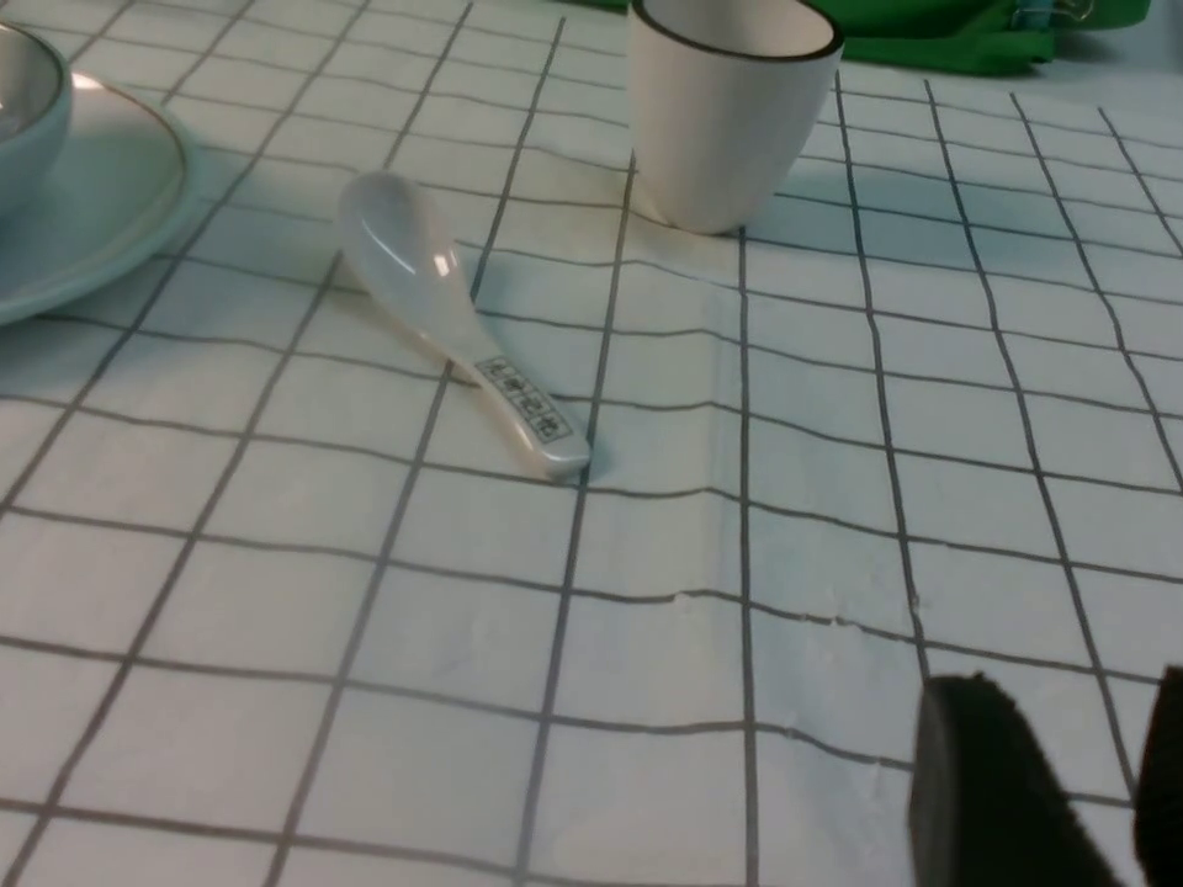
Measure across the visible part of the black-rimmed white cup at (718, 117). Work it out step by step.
Actual size ≈ 6.9 cm
Edge pixels: (631, 117), (818, 117)
Apparent size = 818 − 631 = 187 px
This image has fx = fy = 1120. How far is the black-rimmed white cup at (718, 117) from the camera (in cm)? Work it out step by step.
Distance = focal length × actual size / apparent size = 1120 × 6.9 / 187 = 41.3 cm
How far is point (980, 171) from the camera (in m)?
0.524
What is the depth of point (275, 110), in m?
0.460
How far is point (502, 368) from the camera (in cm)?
34.5
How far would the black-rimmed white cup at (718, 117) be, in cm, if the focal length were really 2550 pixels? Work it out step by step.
Distance = focal length × actual size / apparent size = 2550 × 6.9 / 187 = 94.1 cm
